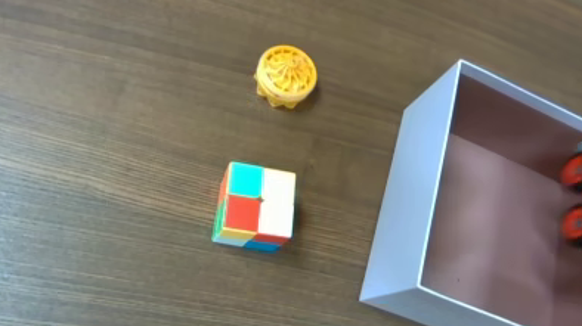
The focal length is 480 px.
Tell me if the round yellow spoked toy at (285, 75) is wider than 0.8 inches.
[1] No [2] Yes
[2] Yes

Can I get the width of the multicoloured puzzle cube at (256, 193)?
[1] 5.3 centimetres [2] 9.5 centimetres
[1] 5.3 centimetres

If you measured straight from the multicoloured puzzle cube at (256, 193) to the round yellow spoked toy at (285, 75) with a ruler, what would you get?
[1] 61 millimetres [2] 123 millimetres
[2] 123 millimetres

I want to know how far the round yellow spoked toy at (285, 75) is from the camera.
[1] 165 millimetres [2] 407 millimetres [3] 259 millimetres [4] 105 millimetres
[2] 407 millimetres

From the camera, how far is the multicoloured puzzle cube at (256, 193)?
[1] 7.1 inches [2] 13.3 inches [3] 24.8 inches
[2] 13.3 inches

